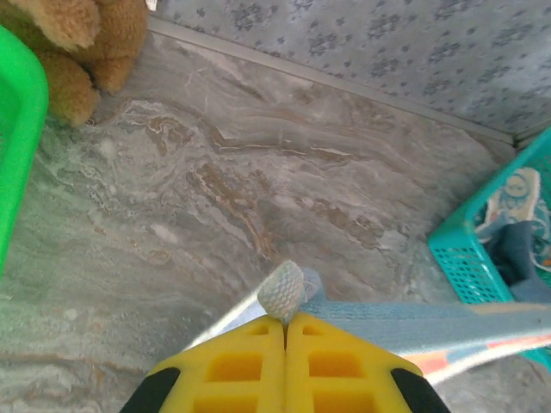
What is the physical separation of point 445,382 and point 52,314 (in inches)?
19.61

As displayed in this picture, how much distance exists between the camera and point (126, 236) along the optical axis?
350mm

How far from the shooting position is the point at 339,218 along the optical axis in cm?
46.9

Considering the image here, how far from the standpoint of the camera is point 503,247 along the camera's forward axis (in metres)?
0.49

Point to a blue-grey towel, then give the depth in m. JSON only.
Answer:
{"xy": [516, 259], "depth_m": 0.470}

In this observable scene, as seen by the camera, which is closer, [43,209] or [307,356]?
[307,356]

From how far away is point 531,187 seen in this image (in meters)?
0.58

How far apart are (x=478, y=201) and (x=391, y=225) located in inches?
4.69

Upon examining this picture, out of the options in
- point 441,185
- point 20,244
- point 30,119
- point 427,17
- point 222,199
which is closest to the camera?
point 30,119

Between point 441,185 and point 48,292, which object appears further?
point 441,185

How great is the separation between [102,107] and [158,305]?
8.83 inches

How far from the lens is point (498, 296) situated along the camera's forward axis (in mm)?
430

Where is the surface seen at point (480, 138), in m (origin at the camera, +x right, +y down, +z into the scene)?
(0.395, -0.134, 0.658)

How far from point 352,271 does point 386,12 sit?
344 millimetres

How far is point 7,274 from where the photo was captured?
30.0 centimetres

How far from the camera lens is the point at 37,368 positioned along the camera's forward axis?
0.961 feet

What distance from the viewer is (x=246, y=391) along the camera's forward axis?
58mm

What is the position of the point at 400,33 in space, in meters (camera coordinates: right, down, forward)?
(0.170, -0.243, 0.470)
